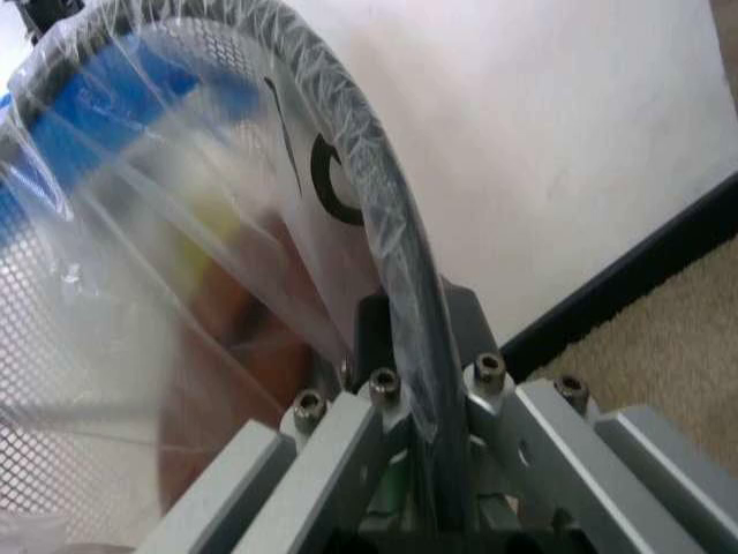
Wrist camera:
1. How far from the camera would you say the surface at (703, 66) is?
About 14.7 inches
2. How far is the garbage bag @ (150, 231) from where the picture was taken?
About 6.9 inches
3. Which of the surface at (534, 151) and the surface at (174, 144) is the camera farther from?
The surface at (534, 151)
4. Please tell me the depth of the surface at (552, 247) as seen from the camera.
About 17.1 inches
5. Is the surface at (37, 233) set back farther from the camera than the surface at (528, 59)? Answer yes or no.
No
6. Estimate how far the garbage bag @ (150, 231) lies from the surface at (37, 233) in the physical scene.
About 1.7 inches
7. At what distance from the camera does the surface at (647, 73) appear?
About 14.8 inches
